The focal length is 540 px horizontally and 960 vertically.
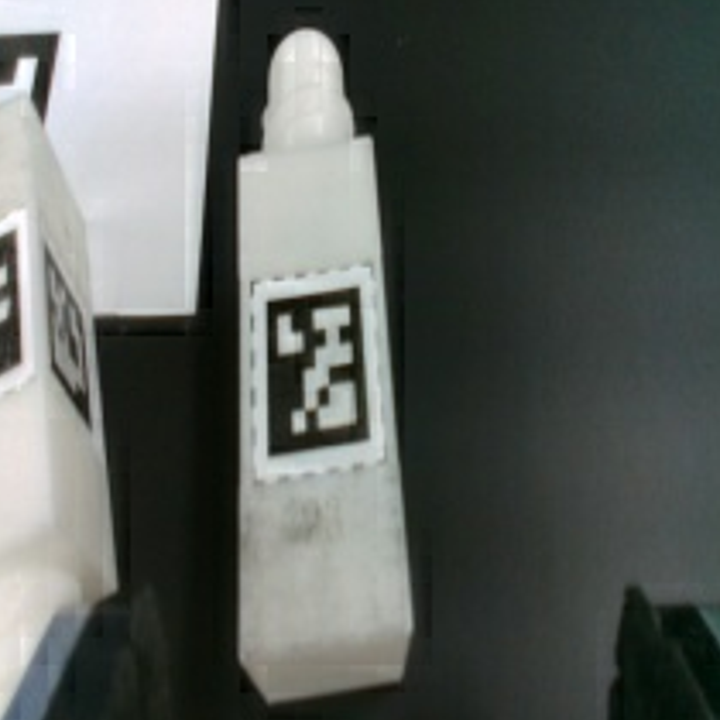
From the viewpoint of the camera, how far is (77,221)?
0.475 ft

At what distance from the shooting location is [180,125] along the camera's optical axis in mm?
162

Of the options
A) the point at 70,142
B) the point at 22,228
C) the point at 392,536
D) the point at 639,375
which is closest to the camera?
the point at 392,536

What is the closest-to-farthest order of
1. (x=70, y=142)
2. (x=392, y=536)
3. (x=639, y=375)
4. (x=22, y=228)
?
(x=392, y=536) < (x=22, y=228) < (x=639, y=375) < (x=70, y=142)

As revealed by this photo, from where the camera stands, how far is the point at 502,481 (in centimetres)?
13.3

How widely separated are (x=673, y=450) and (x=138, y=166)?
0.493 ft

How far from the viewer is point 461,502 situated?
13.1cm

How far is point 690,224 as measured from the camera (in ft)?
0.50

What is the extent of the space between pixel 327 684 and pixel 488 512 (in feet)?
0.15

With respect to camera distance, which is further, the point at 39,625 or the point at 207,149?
the point at 207,149

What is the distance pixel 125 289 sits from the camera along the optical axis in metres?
0.15

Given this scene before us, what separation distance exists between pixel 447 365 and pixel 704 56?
0.10 m

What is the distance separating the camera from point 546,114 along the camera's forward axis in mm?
163

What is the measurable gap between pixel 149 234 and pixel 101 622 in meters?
0.09

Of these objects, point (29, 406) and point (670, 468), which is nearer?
point (29, 406)

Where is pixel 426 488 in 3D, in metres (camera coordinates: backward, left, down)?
(-0.132, -0.016, 0.018)

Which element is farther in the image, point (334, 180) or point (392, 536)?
point (334, 180)

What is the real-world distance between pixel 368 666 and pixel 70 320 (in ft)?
0.27

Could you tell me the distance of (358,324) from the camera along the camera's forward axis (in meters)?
0.11

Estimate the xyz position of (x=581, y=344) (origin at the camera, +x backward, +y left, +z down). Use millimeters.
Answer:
(-142, -58, -2)

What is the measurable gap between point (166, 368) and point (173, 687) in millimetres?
46

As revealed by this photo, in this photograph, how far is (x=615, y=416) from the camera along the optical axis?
0.14 metres

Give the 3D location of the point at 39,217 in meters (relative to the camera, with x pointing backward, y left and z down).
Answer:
(-0.120, 0.071, -0.018)
